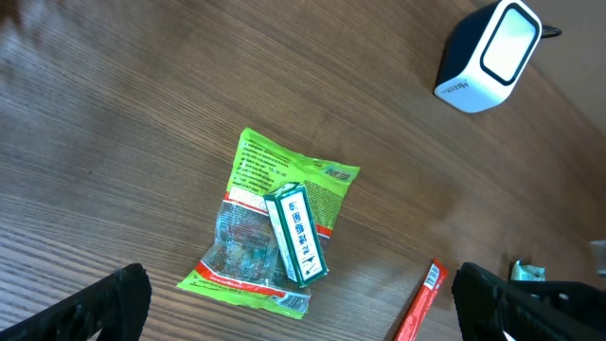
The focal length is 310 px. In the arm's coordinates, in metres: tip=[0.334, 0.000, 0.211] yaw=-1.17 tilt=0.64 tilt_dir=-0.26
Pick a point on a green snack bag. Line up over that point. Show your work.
Green snack bag: at (239, 276)
Going straight down, the gripper lands at: (206, 211)
Gap right in the picture ≈ 0.026 m
Gap up in the picture ≈ -0.057 m
Picture right, in the arm's axes = (cos(yaw), sin(yaw)) = (cos(-1.17), sin(-1.17)) = (0.390, -0.921)
Picture up, in the arm's axes = (-sin(yaw), cos(yaw)) = (0.921, 0.390)
Move = gap right × picture right + gap up × picture up = 0.026 × (0.390, -0.921) + (-0.057) × (0.921, 0.390) = (-0.042, -0.046) m
Target = tip + move = (0.334, 0.000) + (-0.042, -0.046) = (0.292, -0.046) m
Length of the move = √((-0.042)² + (-0.046)²) = 0.062 m
Lined up already (within 0.02 m)? 0.062 ≥ 0.02, so no
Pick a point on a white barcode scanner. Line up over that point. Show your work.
White barcode scanner: at (495, 37)
Going straight down, the gripper lands at: (206, 211)
Gap right in the picture ≈ 0.323 m
Gap up in the picture ≈ 0.208 m
Picture right, in the arm's axes = (cos(yaw), sin(yaw)) = (cos(-1.17), sin(-1.17)) = (0.390, -0.921)
Picture up, in the arm's axes = (-sin(yaw), cos(yaw)) = (0.921, 0.390)
Move = gap right × picture right + gap up × picture up = 0.323 × (0.390, -0.921) + 0.208 × (0.921, 0.390) = (0.318, -0.216) m
Target = tip + move = (0.334, 0.000) + (0.318, -0.216) = (0.652, -0.216) m
Length of the move = √(0.318² + (-0.216)²) = 0.384 m
Lined up already (within 0.02 m)? 0.384 ≥ 0.02, so no
